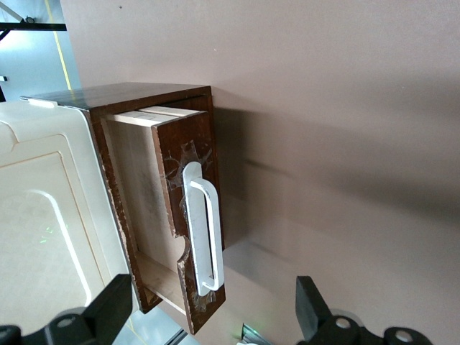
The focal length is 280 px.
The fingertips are 26.8 cm off the table.
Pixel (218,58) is 0.0 cm above the table.
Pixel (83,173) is 23.3 cm above the table.
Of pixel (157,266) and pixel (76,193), pixel (76,193) is higher.
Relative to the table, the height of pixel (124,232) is 20.7 cm.
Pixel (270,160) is 0.0 cm above the table.
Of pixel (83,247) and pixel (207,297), pixel (83,247) is higher.
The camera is 35.1 cm above the table.
